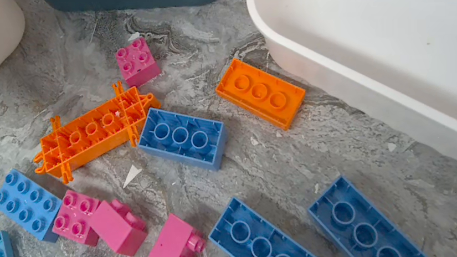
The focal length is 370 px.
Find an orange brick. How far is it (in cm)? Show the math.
Pixel: (248, 87)
Opposite edges: (225, 74), (297, 111)
Apparent size = √((297 − 225)² + (111 − 74)²) = 81 px
Real size ≈ 6.5 cm
Depth = focal length × real size ÷ apparent size = 370 × 6.5 ÷ 81 = 29.7 cm
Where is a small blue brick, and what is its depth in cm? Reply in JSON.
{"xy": [256, 243], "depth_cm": 24.7}
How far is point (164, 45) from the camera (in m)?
0.361
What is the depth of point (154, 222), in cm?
28.9
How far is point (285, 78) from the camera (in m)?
0.307
